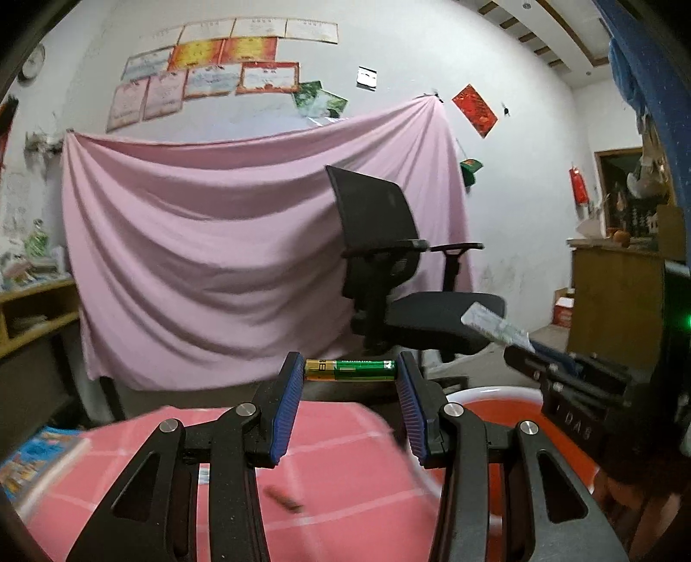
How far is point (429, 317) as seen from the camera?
0.691 metres

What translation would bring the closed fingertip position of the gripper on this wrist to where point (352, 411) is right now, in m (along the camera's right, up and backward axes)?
(0.007, -0.122, -0.191)

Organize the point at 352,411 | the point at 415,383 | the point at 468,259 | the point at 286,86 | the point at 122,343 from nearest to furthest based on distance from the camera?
1. the point at 415,383
2. the point at 352,411
3. the point at 122,343
4. the point at 286,86
5. the point at 468,259

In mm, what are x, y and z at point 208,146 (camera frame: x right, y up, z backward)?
(-522, 547, -792)

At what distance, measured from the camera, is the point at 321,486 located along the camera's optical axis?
190 mm

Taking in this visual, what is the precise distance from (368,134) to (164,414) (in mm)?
1209

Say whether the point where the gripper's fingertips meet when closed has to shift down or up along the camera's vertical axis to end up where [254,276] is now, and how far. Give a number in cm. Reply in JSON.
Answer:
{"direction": "up", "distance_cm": 8.7}

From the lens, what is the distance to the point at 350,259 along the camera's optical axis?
2.439ft

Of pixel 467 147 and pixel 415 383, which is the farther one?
pixel 467 147

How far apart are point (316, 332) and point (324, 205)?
19.74 inches

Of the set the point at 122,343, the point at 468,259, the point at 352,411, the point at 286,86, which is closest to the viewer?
the point at 352,411

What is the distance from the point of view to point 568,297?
5.860 ft

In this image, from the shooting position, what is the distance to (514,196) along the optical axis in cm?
142.8

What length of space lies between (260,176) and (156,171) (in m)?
0.424

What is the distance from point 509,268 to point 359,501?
1.702 m

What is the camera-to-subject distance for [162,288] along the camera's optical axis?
787 millimetres

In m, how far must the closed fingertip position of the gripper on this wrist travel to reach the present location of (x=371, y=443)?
0.179

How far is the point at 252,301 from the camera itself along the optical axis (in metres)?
0.925

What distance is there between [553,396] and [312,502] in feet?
0.640

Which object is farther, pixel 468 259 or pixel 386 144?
pixel 468 259

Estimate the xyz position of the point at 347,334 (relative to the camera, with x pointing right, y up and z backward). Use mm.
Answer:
(3, -175, -1071)

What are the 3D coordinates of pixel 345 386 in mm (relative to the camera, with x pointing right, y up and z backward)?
(-7, -433, -1164)

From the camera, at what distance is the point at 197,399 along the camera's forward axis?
2.996ft

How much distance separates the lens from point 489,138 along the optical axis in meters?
1.315

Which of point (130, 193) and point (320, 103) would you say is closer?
point (130, 193)

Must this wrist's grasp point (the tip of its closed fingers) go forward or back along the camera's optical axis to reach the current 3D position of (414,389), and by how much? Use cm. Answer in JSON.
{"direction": "back", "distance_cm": 4.6}

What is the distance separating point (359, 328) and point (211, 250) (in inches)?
22.85
